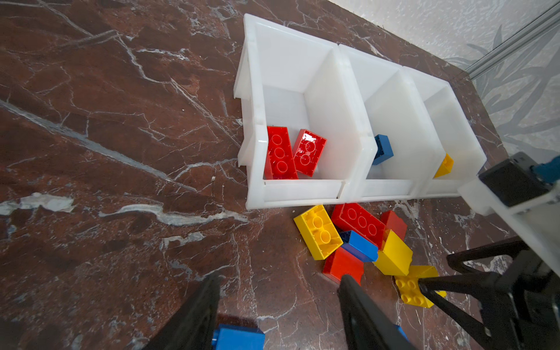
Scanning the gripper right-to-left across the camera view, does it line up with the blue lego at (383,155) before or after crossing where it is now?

Before

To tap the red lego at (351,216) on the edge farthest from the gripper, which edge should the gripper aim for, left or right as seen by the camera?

Right

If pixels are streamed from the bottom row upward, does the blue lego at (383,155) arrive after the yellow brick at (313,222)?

Yes

